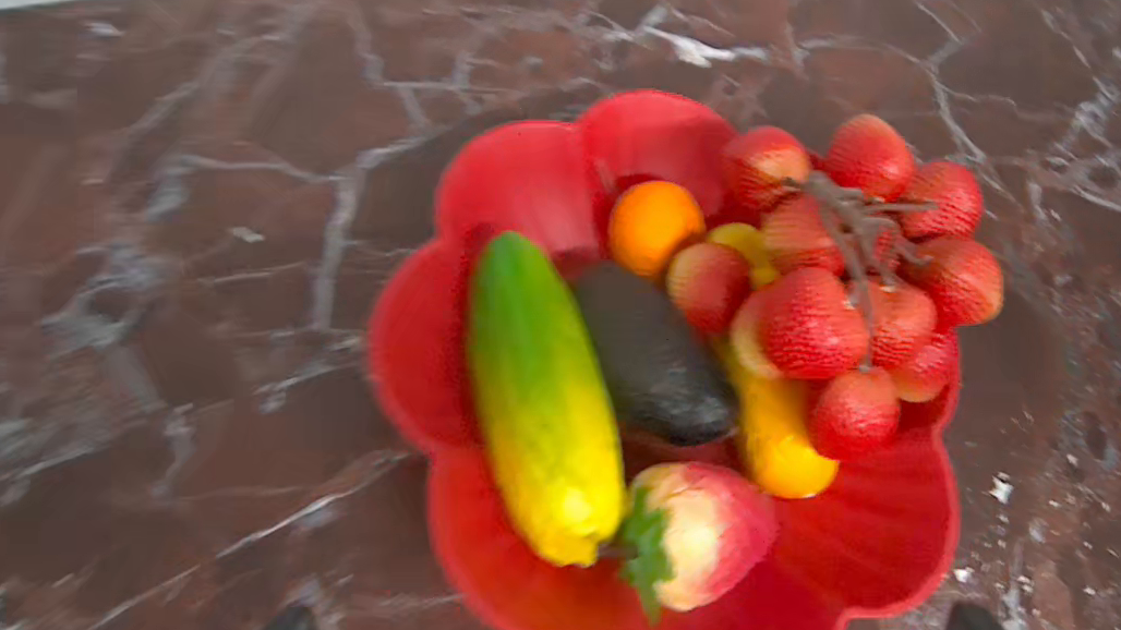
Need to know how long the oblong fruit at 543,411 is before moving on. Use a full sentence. The span of the oblong fruit at 543,411 along its longest direction is 128 mm.
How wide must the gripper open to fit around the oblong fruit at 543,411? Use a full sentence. The oblong fruit at 543,411 is roughly 51 mm across.
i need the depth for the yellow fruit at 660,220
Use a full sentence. Seen from the camera, the yellow fruit at 660,220 lies at a depth of 351 mm.
